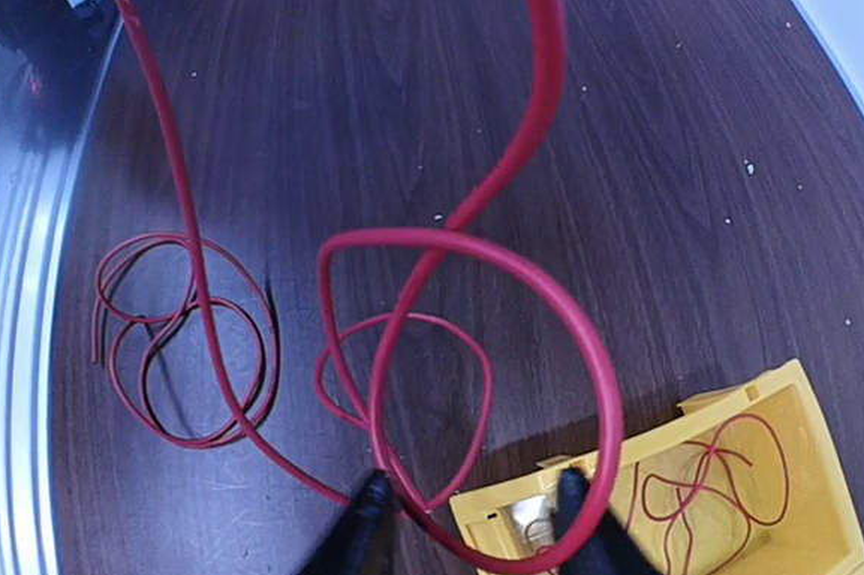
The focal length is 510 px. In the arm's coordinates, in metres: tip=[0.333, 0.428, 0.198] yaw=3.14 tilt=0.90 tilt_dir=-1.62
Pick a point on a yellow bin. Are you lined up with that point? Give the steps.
Yellow bin: at (813, 547)
Where the gripper would land, going straight down: (457, 479)
Gap right in the image ≈ 0.184 m
Gap up in the image ≈ -0.062 m
Image right, in the arm's axes = (cos(yaw), sin(yaw)) = (cos(3.14), sin(3.14)) = (-1.000, 0.002)
Image up, in the arm's axes = (-sin(yaw), cos(yaw)) = (-0.002, -1.000)
Move = gap right * image right + gap up * image up = 0.184 * (-1.000, 0.002) + (-0.062) * (-0.002, -1.000) = (-0.184, 0.062) m
New position = tip + move = (0.333, 0.428) + (-0.184, 0.062) = (0.149, 0.490) m
Distance to move = sqrt((-0.184)^2 + 0.062^2) = 0.194 m
Lined up (within 0.02 m)? 0.194 >= 0.02, so no
